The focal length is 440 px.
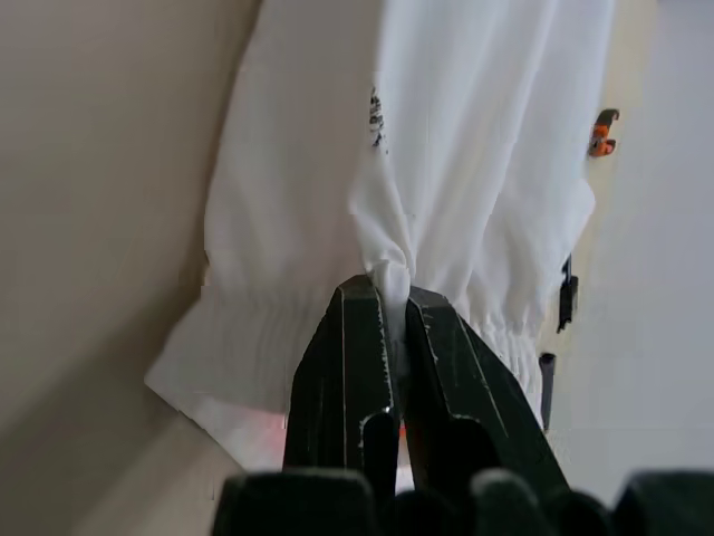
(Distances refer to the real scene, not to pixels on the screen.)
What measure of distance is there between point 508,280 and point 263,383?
0.243 ft

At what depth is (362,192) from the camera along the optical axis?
0.288 feet

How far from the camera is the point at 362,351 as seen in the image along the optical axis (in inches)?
2.55

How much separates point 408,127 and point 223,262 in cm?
5.3

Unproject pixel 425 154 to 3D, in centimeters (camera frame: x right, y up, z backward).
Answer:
(1.7, 2.5, -10.1)

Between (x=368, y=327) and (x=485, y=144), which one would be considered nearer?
(x=368, y=327)

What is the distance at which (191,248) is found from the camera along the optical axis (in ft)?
0.323

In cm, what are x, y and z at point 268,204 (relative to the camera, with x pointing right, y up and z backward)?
(-2.0, 1.4, -10.3)

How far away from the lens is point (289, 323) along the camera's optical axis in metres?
0.104

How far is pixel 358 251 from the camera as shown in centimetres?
9.0

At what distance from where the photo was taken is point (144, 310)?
0.094 meters

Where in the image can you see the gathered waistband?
[526, 357]

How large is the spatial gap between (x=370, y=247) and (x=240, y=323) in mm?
39

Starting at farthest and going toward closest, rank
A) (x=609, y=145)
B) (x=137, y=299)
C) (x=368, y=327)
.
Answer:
1. (x=609, y=145)
2. (x=137, y=299)
3. (x=368, y=327)

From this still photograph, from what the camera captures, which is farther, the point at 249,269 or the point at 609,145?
the point at 609,145

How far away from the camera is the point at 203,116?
0.326 feet

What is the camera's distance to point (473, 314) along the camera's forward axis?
12.6 centimetres

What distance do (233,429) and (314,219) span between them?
0.186 ft
